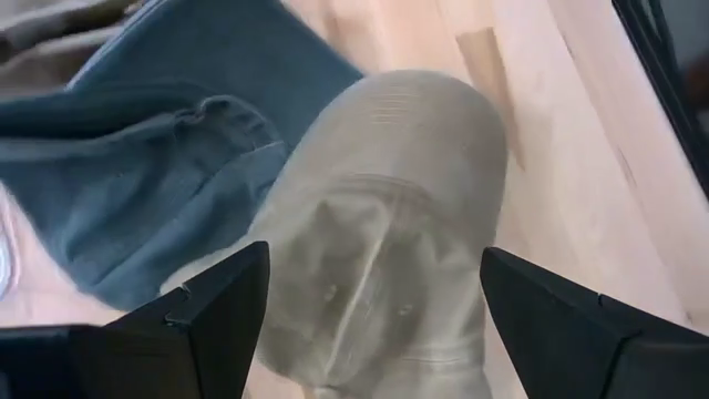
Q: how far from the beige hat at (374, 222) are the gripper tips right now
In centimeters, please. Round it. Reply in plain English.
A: The beige hat at (374, 222) lies roughly 7 centimeters from the fingertips.
